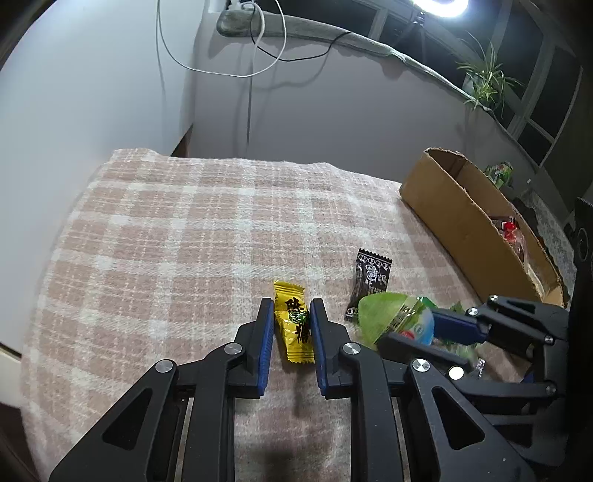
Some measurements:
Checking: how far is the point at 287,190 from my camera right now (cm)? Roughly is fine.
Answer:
About 19 cm
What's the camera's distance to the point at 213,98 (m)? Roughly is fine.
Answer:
About 0.47 m
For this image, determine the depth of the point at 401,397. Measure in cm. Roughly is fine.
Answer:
About 6 cm
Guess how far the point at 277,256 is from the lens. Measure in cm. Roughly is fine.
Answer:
About 15 cm
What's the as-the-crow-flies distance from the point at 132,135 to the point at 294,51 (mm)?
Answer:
About 416 mm
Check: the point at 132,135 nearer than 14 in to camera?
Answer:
Yes
